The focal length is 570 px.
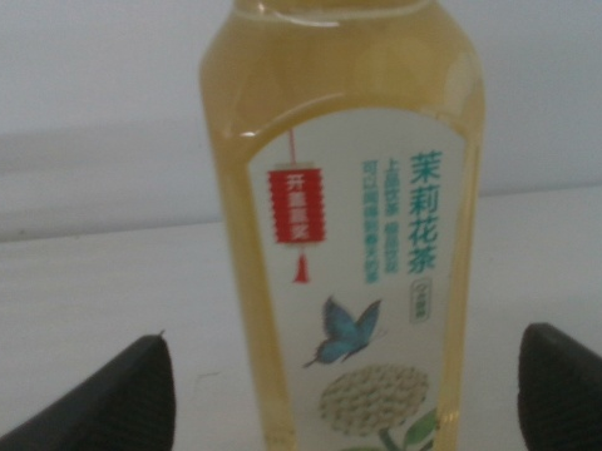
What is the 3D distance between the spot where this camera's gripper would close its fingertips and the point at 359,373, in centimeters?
2.3

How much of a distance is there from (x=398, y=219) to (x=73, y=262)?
0.245 m

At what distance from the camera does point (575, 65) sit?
283 millimetres

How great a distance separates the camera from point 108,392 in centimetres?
9.1

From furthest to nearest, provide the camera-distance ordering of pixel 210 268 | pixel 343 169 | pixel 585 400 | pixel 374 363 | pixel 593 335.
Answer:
1. pixel 210 268
2. pixel 593 335
3. pixel 374 363
4. pixel 343 169
5. pixel 585 400

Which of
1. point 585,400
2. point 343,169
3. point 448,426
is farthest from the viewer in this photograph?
point 448,426

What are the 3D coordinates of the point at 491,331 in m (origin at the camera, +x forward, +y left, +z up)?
(0.236, -0.080, -0.045)

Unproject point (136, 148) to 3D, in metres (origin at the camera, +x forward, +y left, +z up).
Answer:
(0.308, 0.087, 0.041)

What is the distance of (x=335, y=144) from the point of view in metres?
0.108

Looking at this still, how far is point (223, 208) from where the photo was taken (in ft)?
1.075

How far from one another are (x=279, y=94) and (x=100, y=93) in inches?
3.48

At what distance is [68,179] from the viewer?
0.319m

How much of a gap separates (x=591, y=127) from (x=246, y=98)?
0.186m

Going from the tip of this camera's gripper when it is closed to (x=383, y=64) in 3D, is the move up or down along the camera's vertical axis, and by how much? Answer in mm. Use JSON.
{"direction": "up", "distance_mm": 110}

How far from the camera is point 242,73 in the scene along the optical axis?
0.281m

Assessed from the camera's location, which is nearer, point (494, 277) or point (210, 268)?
point (494, 277)

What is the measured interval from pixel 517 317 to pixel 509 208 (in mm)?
91

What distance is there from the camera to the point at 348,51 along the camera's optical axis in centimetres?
28.0

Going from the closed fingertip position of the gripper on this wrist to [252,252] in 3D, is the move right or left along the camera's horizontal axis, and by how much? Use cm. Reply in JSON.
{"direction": "left", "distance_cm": 2.1}

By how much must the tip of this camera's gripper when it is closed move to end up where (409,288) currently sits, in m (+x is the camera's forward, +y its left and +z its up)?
(0.009, -0.014, 0.015)

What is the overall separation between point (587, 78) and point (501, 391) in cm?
17.5

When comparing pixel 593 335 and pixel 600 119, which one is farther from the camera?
pixel 600 119

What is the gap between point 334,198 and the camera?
0.114m

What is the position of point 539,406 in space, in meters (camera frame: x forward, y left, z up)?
(0.106, -0.045, -0.034)

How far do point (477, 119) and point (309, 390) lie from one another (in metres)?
0.206

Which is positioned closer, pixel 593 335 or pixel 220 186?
pixel 593 335

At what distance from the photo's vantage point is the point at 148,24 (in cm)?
27.2
